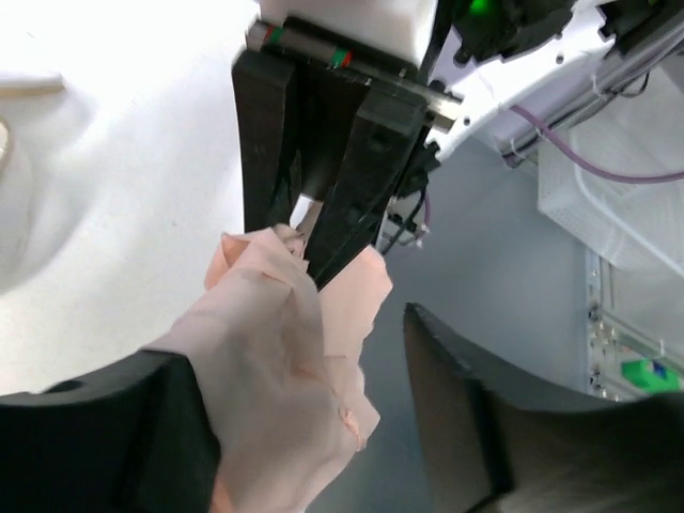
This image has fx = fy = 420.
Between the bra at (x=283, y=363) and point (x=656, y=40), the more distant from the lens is point (x=656, y=40).
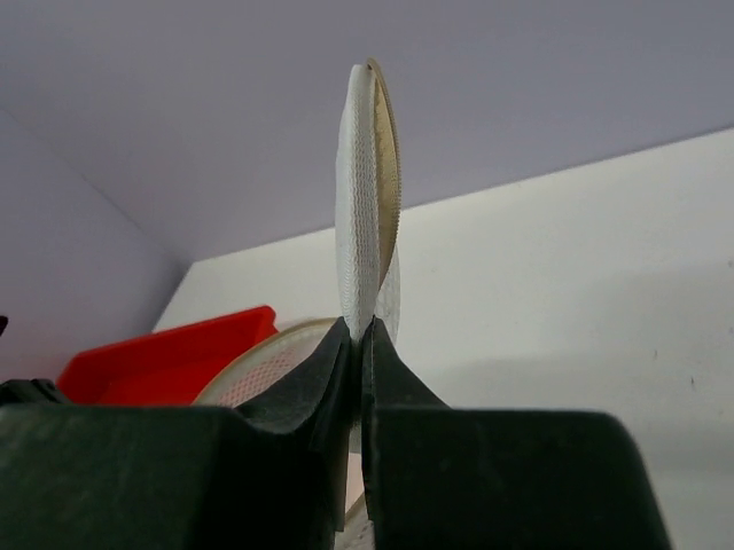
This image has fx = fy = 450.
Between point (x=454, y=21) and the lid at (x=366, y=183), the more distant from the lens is point (x=454, y=21).
